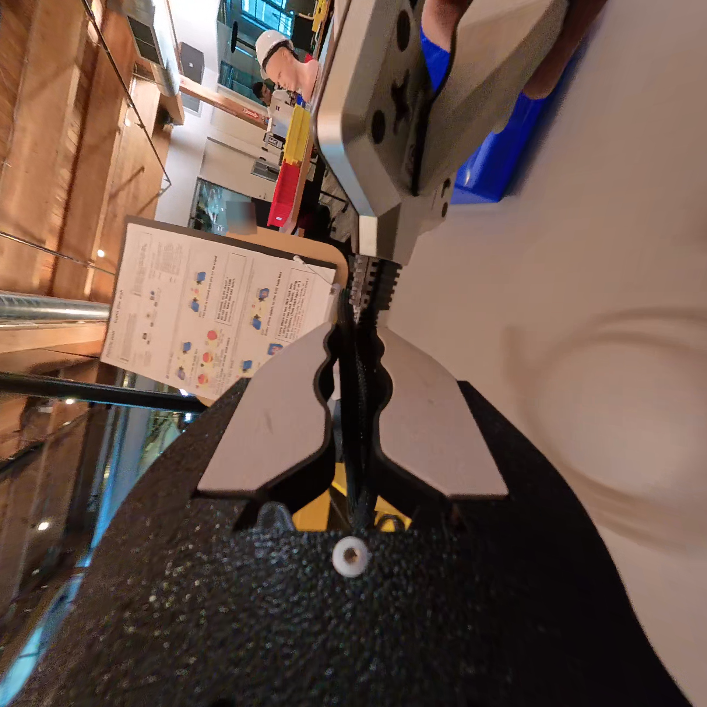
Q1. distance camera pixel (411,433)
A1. 3.0 in

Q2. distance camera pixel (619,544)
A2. 7.1 in

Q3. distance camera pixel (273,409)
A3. 3.2 in

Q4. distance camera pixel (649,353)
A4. 7.3 in

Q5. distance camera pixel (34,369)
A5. 129.9 in

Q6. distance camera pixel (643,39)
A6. 8.9 in

